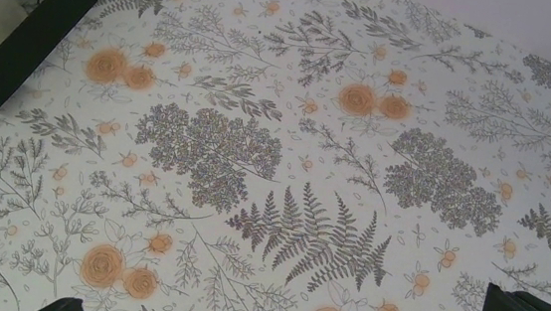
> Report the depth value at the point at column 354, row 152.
Looks like 44.1 centimeters.
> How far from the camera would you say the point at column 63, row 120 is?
Depth: 45.6 centimeters.
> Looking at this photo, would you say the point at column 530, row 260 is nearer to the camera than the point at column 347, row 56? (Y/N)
Y
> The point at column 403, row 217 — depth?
Somewhere near 41.4 centimeters.
